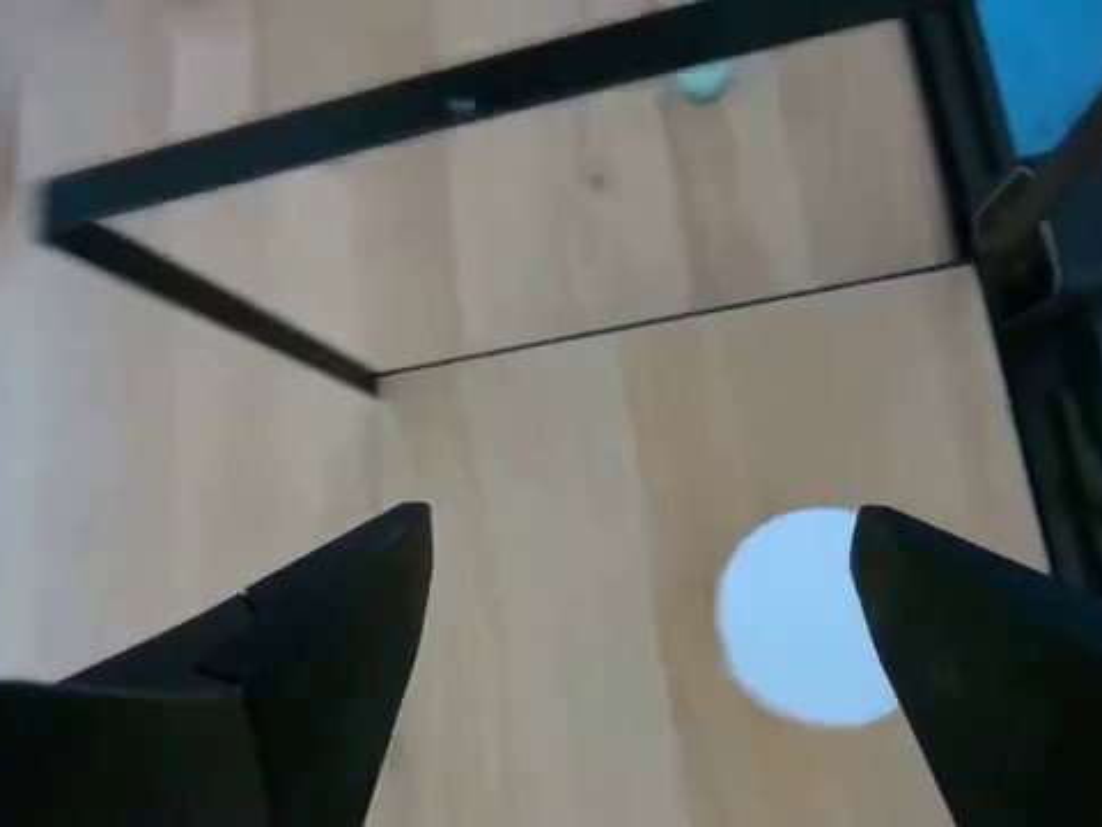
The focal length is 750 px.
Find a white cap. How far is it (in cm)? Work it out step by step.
Location: (809, 614)
Endpoints: (774, 517), (819, 724)
Apparent span = sqrt((819 - 774)**2 + (724 - 517)**2) = 212 px
Physical span ~ 4.3 cm
Depth = focal length * physical span / apparent span = 750 * 4.3 / 212 = 15.2 cm
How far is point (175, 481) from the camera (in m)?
0.33
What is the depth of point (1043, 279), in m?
0.22
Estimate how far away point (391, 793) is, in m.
0.28
